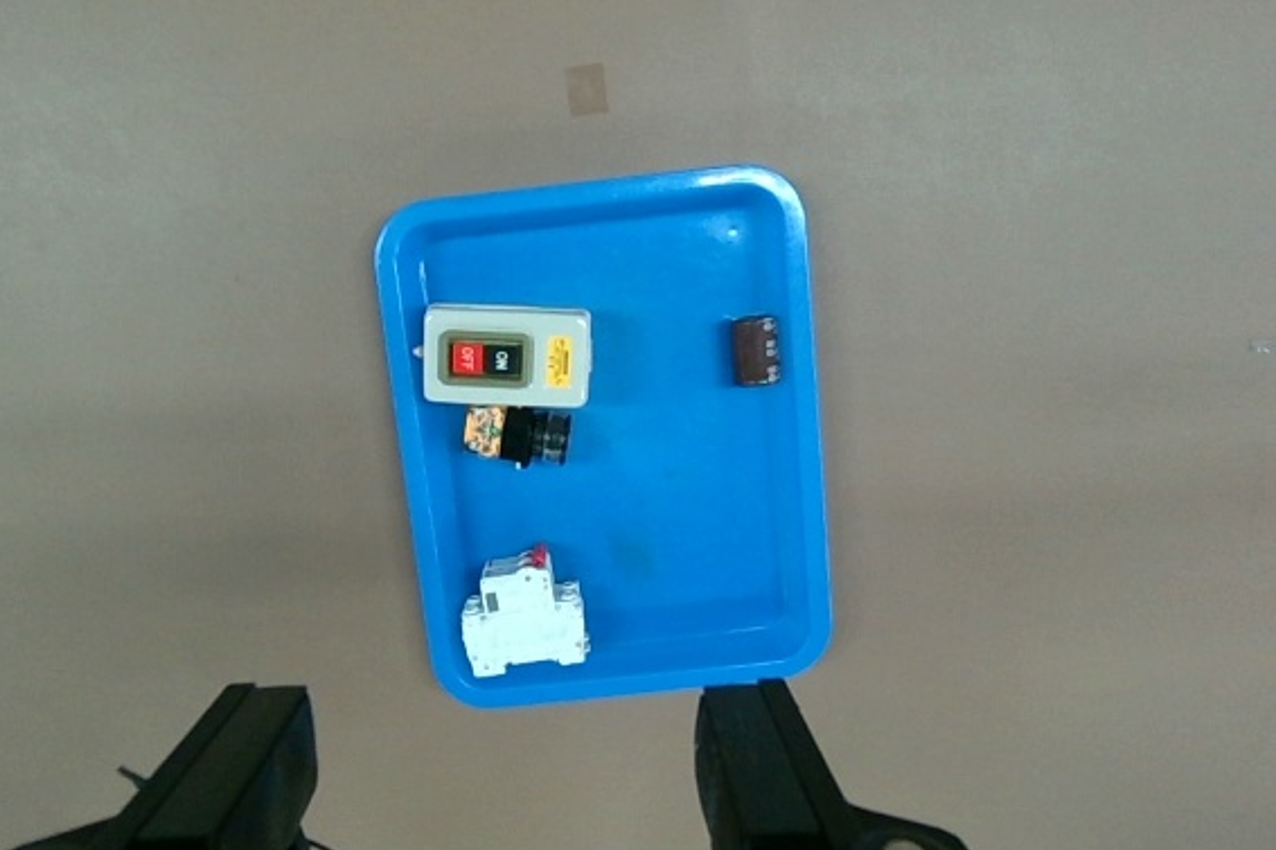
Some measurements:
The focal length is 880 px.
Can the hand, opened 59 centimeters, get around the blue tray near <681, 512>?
yes

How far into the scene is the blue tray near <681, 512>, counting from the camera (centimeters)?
about 58.6 centimeters

